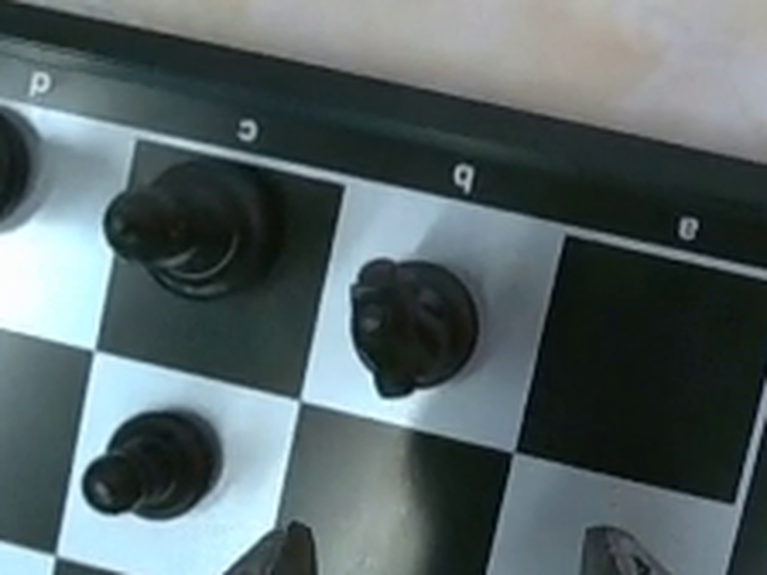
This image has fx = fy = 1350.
Suppose a robot drags the black pawn near <159, 467> a little to the left. Relative to the image, is that toward the centre or away from the centre?
Away from the centre
A person stands in front of the camera, facing it. Which of their hands, right or left, is farther from the chessboard near <645, 347>?
Right
